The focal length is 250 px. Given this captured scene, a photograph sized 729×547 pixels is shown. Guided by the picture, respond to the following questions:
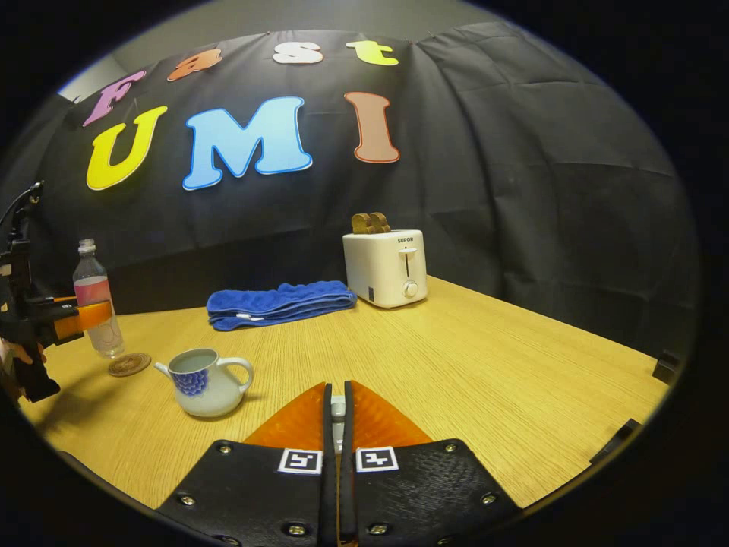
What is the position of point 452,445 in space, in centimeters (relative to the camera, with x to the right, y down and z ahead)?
(3.5, 7.0, 6.4)

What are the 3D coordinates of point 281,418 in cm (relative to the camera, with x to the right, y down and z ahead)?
(-3.6, 7.6, 8.8)

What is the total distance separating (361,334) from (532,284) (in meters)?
0.523

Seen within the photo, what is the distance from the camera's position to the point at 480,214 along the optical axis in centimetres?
66.4

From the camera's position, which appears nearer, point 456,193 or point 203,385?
point 203,385

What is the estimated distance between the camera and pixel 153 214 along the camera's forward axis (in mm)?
480

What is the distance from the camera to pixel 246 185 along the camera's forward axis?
569mm

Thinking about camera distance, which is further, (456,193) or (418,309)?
(456,193)

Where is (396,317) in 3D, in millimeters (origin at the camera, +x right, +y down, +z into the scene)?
(60, 91, 444)

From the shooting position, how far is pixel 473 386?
21.0cm

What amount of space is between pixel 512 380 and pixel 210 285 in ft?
2.314

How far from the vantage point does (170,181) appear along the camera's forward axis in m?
0.482

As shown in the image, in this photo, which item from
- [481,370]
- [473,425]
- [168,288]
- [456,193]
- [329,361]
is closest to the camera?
[473,425]

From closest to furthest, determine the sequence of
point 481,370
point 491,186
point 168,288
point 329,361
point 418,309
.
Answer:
point 481,370
point 329,361
point 418,309
point 168,288
point 491,186

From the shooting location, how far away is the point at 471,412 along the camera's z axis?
17.2cm

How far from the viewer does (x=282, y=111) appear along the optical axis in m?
0.561

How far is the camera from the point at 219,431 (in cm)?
15.0

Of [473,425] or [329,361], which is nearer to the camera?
[473,425]

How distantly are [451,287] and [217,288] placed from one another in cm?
63.8

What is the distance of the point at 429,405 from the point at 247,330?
366mm

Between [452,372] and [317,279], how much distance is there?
512 mm

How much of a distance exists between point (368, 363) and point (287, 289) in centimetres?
37.1

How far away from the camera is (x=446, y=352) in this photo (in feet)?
0.952
